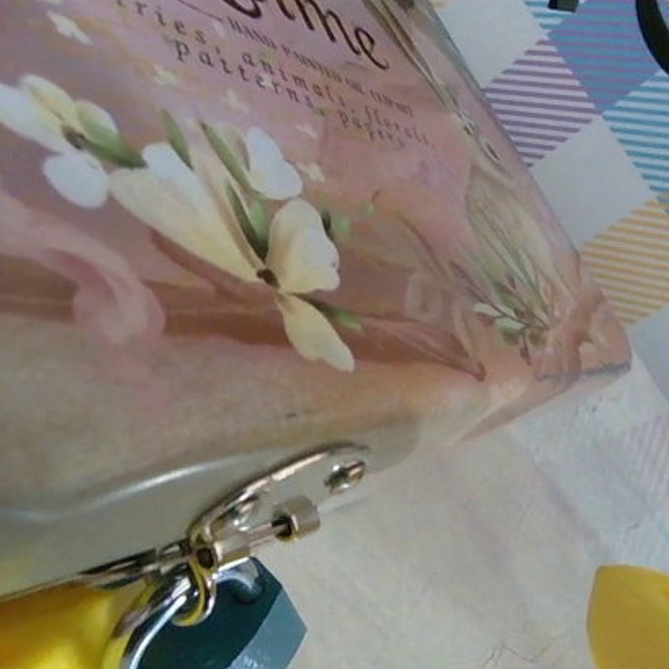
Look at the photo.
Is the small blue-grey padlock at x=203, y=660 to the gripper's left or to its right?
Left.
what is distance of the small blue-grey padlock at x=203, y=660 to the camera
Roughly 7.9 centimetres.
